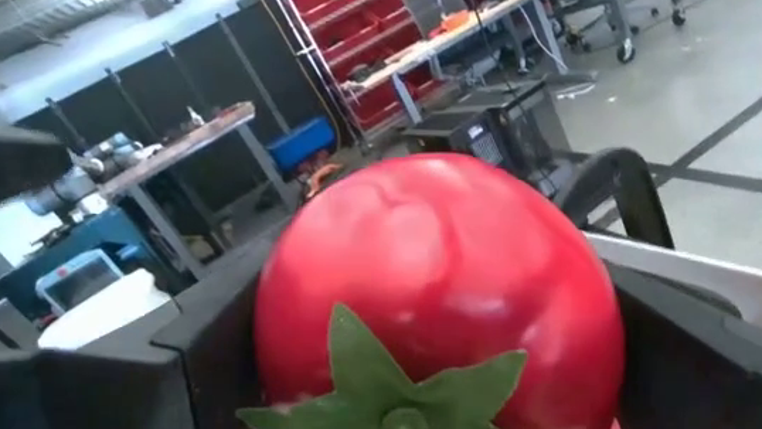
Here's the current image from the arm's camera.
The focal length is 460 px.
I'd like the distance from the camera to the red tomato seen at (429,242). Answer in cm. No need to be exact. Answer: 7
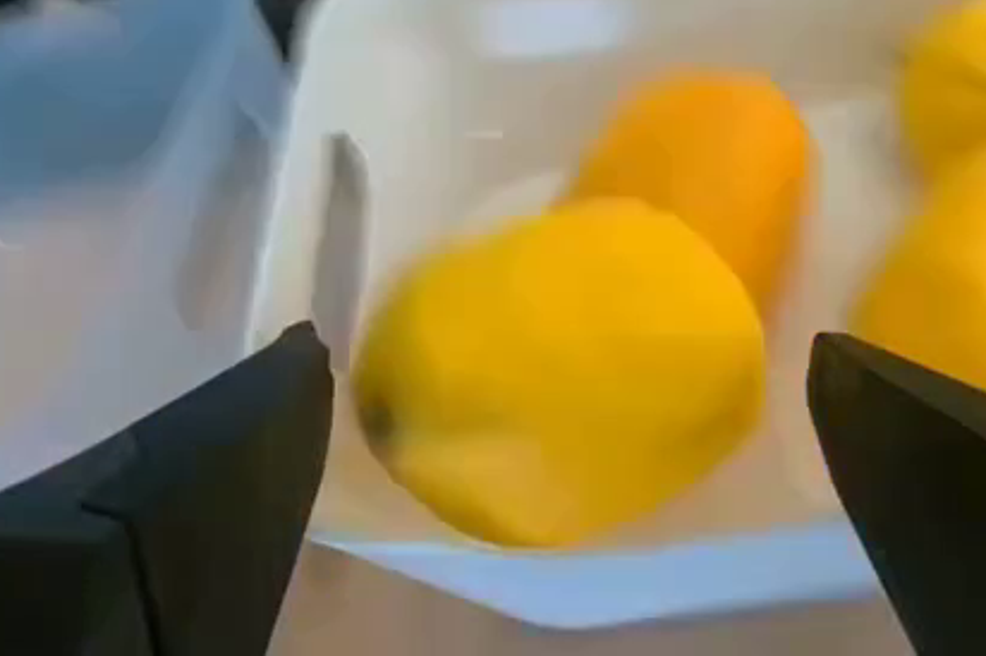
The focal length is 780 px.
I'd like the distance from the camera to the yellow fruit seen at (558,372). Answer in cm. No need to be exact. Answer: 12
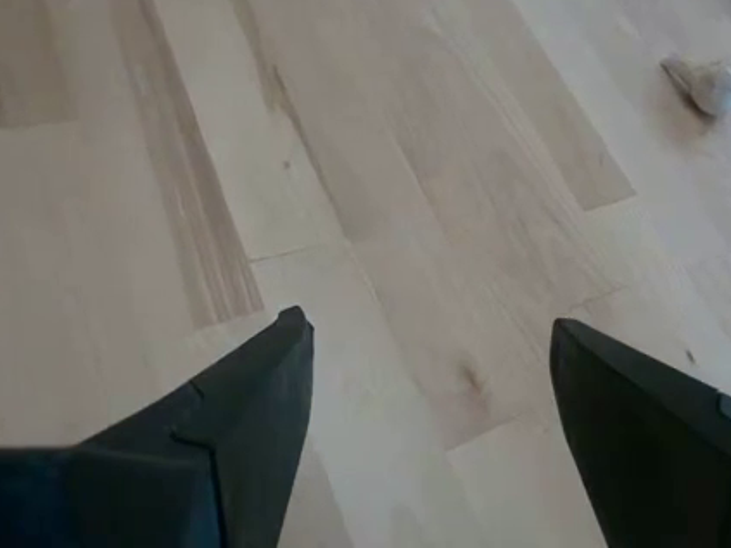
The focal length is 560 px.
I'd like the distance from the camera to the whitish garlic bulb seen at (719,83). Answer in cm. No need to be exact. Answer: 38
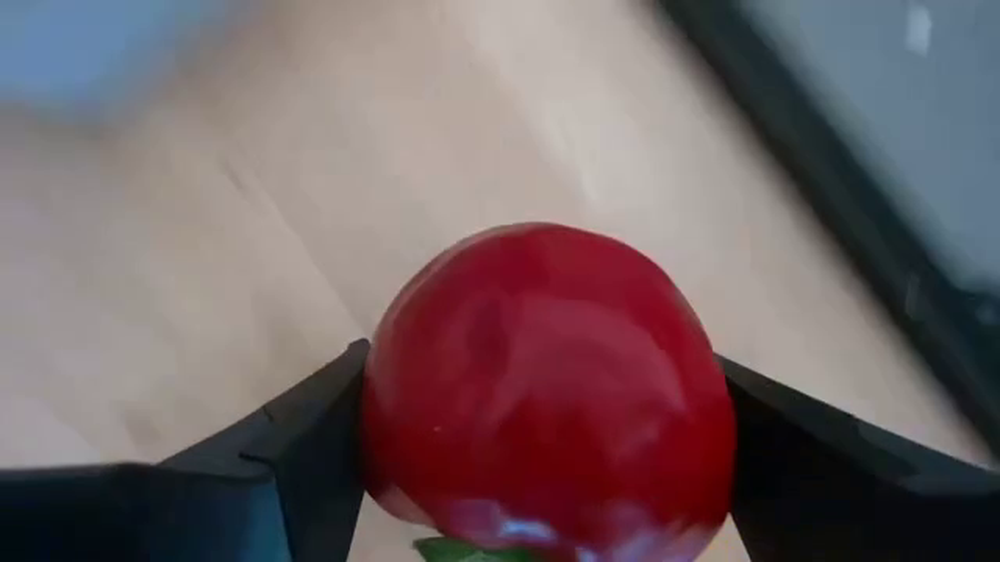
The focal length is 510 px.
I'd like the distance from the camera to the red tomato. Answer in cm. No need to be exact. Answer: 7
